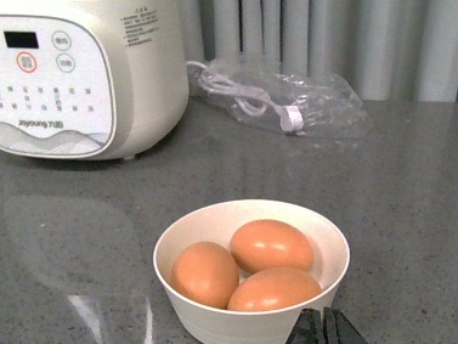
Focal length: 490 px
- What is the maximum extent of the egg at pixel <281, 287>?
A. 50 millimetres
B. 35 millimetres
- A. 50 millimetres
